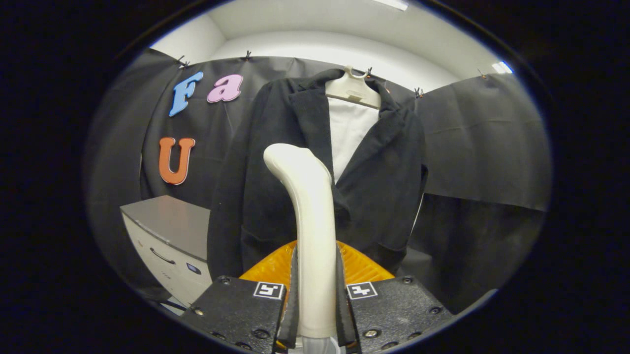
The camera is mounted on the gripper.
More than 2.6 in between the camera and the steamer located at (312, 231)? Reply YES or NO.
YES.
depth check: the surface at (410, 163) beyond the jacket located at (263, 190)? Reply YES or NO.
YES.
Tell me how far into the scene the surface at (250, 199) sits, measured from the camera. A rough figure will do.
Somewhere near 10 in.
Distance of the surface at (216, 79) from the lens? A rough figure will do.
Estimated at 23 in.
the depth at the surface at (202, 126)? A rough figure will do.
Estimated at 24 in.
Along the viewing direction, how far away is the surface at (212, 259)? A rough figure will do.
About 9 in.
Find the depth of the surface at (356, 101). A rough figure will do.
That's 11 in.
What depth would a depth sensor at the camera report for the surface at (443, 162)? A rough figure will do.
Roughly 25 in from the viewpoint.
